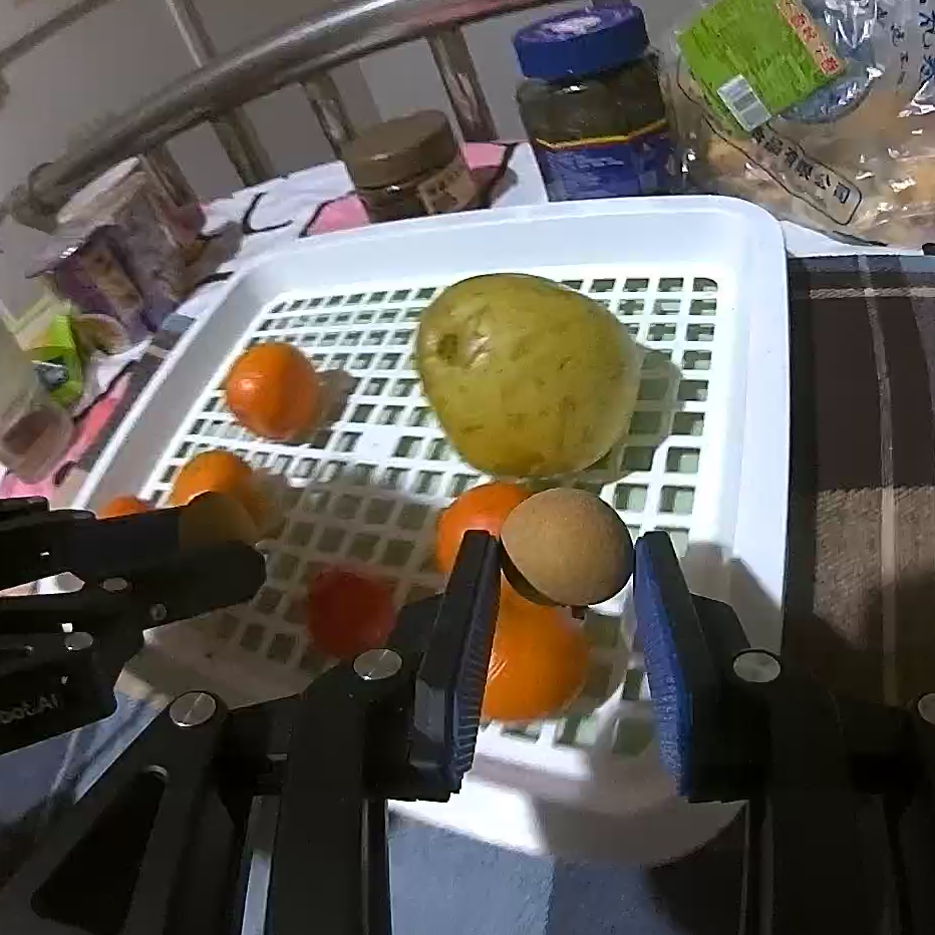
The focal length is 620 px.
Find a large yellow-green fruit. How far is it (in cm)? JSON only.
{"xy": [527, 370], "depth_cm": 16.9}
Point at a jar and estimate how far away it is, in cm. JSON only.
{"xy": [594, 112], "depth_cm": 25.5}
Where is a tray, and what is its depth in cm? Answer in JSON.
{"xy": [689, 271], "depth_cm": 27.0}
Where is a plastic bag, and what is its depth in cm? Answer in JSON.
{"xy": [834, 85], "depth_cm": 23.6}
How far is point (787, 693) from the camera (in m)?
0.071
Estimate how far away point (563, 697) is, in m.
0.140
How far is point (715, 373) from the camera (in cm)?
22.6
